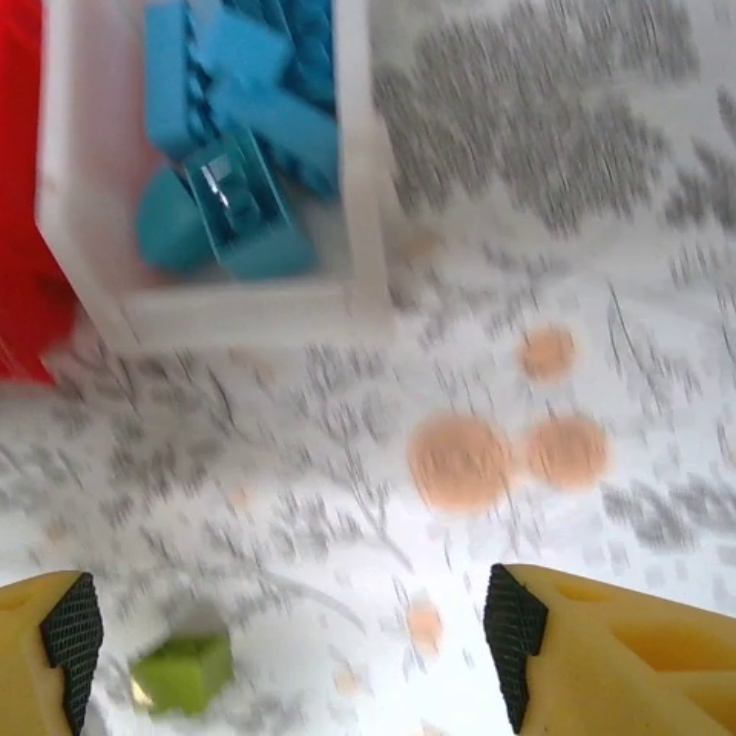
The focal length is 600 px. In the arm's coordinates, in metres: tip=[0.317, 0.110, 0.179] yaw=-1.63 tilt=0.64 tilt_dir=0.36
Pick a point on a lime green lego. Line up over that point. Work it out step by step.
Lime green lego: pixel (180, 678)
Spot straight below the gripper: (404, 504)
Gap right in the picture ~ -0.087 m
Gap up in the picture ~ -0.066 m
Picture right, in the arm's axes = (cos(yaw), sin(yaw)) = (cos(-1.63), sin(-1.63)) = (-0.059, -0.998)
Picture up, in the arm's axes = (-sin(yaw), cos(yaw)) = (0.998, -0.059)
Move = gap right * picture right + gap up * picture up = -0.087 * (-0.059, -0.998) + (-0.066) * (0.998, -0.059) = (-0.061, 0.091) m
New position = tip + move = (0.317, 0.110) + (-0.061, 0.091) = (0.256, 0.201) m
Distance to move = sqrt((-0.061)**2 + 0.091**2) = 0.110 m
Lined up to begin with (within 0.02 m)? 0.110 >= 0.02, so no
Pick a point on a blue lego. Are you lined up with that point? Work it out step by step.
Blue lego: pixel (258, 241)
Spot straight below the gripper: (404, 504)
Gap right in the picture ~ -0.045 m
Gap up in the picture ~ 0.102 m
Picture right, in the arm's axes = (cos(yaw), sin(yaw)) = (cos(-1.63), sin(-1.63)) = (-0.059, -0.998)
Picture up, in the arm's axes = (-sin(yaw), cos(yaw)) = (0.998, -0.059)
Move = gap right * picture right + gap up * picture up = -0.045 * (-0.059, -0.998) + 0.102 * (0.998, -0.059) = (0.104, 0.039) m
New position = tip + move = (0.317, 0.110) + (0.104, 0.039) = (0.421, 0.149) m
Distance to move = sqrt(0.104**2 + 0.039**2) = 0.111 m
Lined up (within 0.02 m)? 0.111 >= 0.02, so no
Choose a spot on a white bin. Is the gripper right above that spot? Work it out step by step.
White bin: pixel (98, 160)
Spot straight below the gripper: (404, 504)
Gap right in the picture ~ -0.107 m
Gap up in the picture ~ 0.138 m
Picture right, in the arm's axes = (cos(yaw), sin(yaw)) = (cos(-1.63), sin(-1.63)) = (-0.059, -0.998)
Picture up, in the arm's axes = (-sin(yaw), cos(yaw)) = (0.998, -0.059)
Move = gap right * picture right + gap up * picture up = -0.107 * (-0.059, -0.998) + 0.138 * (0.998, -0.059) = (0.144, 0.099) m
New position = tip + move = (0.317, 0.110) + (0.144, 0.099) = (0.461, 0.209) m
Distance to move = sqrt(0.144**2 + 0.099**2) = 0.175 m
Lined up (within 0.02 m)? 0.175 >= 0.02, so no
